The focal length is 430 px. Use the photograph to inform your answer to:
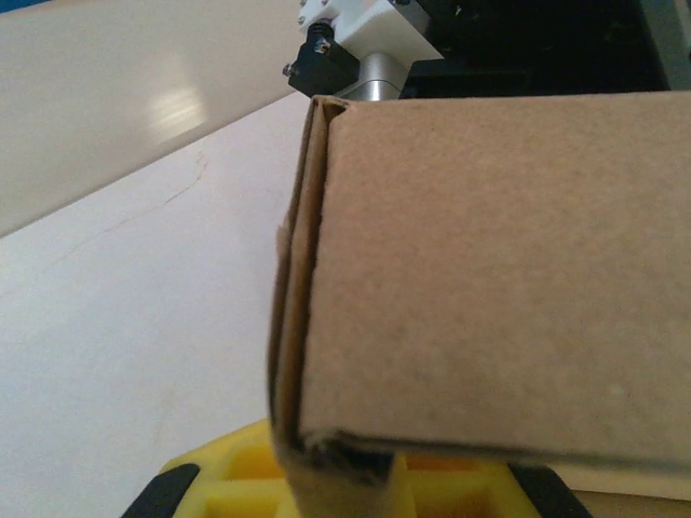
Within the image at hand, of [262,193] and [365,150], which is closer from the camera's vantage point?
[365,150]

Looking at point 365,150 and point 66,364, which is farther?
point 66,364

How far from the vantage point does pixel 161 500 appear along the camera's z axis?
55 mm

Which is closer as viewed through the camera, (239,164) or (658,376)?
(658,376)

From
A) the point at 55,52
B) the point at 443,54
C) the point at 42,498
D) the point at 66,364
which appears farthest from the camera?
the point at 55,52

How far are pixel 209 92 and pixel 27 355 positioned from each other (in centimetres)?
29.6

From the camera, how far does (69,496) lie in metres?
0.178

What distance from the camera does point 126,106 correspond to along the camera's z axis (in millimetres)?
376

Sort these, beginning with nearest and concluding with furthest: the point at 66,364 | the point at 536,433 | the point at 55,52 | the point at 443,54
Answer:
the point at 536,433
the point at 443,54
the point at 66,364
the point at 55,52

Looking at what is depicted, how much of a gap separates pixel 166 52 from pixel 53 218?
176 mm

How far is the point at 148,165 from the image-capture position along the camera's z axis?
0.375 meters

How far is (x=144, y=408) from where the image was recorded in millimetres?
204

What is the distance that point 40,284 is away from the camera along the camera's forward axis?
277 mm

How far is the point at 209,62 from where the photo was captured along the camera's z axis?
0.413 metres

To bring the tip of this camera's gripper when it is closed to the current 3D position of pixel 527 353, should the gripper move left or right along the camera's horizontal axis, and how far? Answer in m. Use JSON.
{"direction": "right", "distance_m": 0.019}

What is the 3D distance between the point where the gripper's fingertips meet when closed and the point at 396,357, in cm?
4.9

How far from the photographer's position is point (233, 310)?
0.798 feet

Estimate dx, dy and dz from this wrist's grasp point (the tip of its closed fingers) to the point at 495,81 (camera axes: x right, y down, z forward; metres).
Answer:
(0.037, -0.081, 0.016)

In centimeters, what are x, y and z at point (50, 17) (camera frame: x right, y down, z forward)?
(-22.0, -17.9, 31.3)

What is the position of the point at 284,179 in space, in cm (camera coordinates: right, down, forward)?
(-4.9, -6.2, 33.6)

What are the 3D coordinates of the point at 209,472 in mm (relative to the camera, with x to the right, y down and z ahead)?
(-20, 31, 61)

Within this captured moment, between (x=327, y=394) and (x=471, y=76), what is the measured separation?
0.316 ft

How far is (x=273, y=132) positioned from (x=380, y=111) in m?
0.354

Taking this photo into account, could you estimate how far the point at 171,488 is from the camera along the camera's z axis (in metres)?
0.057

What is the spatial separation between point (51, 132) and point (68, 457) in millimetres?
272

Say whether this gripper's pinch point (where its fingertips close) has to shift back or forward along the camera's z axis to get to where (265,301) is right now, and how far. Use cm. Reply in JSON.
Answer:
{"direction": "forward", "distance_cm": 15.2}

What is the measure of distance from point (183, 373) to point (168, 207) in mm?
156
